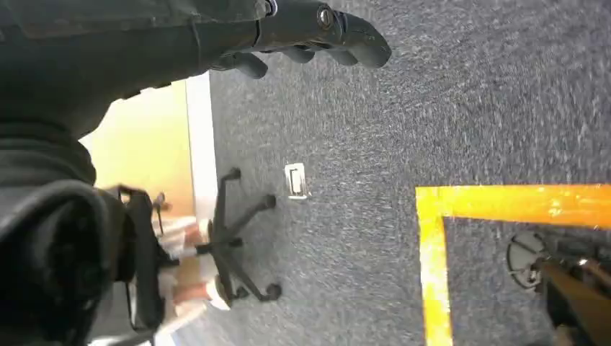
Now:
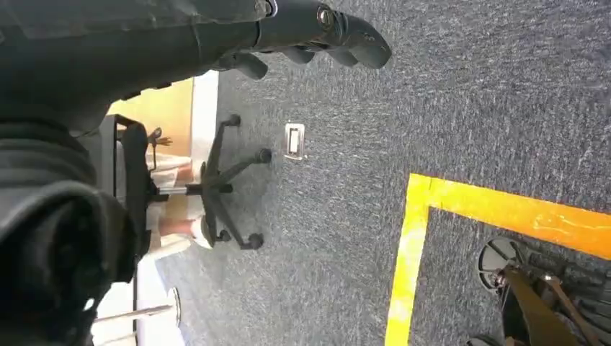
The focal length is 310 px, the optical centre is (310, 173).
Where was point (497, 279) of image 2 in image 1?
[531, 274]
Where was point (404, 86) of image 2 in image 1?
[391, 106]
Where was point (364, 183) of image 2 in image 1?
[372, 207]
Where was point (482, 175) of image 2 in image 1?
[487, 173]
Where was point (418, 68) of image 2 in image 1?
[400, 86]
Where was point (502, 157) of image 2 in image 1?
[502, 151]
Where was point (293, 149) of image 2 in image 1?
[296, 189]
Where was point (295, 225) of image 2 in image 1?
[311, 267]
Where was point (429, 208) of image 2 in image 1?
[443, 218]
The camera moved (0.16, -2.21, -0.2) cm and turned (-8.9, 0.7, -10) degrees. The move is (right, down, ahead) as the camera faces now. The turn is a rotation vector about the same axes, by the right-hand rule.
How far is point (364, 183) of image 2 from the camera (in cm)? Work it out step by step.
Match in image 1: (372, 207)
Lens distortion: small
Corrected for the turn = (372, 207) rotated by (8.9, -0.7, 10) degrees = (365, 169)
Disparity in y = 169 - 183 = -14 px
Pixels from centre = 169 - 173 = -4 px
Depth = (focal length * move down - pixels from centre * move ahead) / disparity = (310 * (-2.21) - (-4) * (-0.2)) / (-14) = (-685.1 - 0.8) / (-14) = -685.9 / (-14) = 49.0 cm
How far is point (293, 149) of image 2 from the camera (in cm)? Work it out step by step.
Match in image 1: (296, 189)
Lens distortion: small
Corrected for the turn = (296, 189) rotated by (8.9, -0.7, 10) degrees = (294, 138)
Disparity in y = 138 - 149 = -11 px
Pixels from centre = 138 - 173 = -35 px
Depth = (focal length * move down - pixels from centre * move ahead) / disparity = (310 * (-2.21) - (-35) * (-0.2)) / (-11) = (-685.1 - 7) / (-11) = -692.1 / (-11) = 62.9 cm
